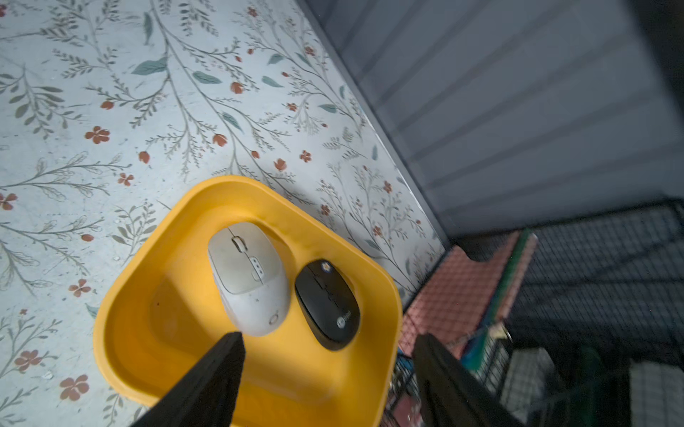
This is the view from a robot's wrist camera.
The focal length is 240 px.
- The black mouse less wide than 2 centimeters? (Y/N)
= N.
